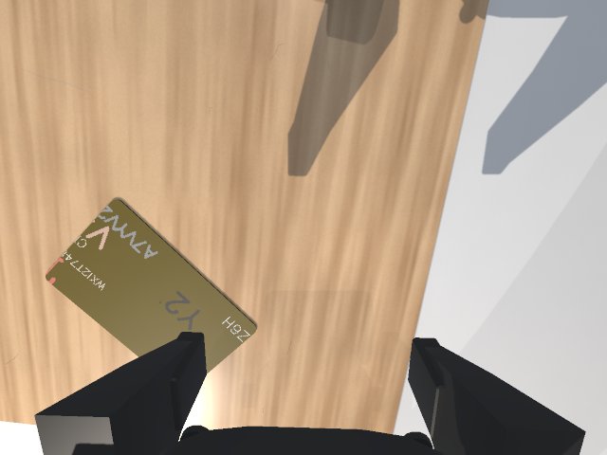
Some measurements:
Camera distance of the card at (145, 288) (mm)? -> Around 152 millimetres
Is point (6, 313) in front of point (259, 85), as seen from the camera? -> No
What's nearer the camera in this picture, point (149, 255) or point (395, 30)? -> Point (395, 30)
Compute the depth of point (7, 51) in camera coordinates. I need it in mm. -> Around 129 millimetres
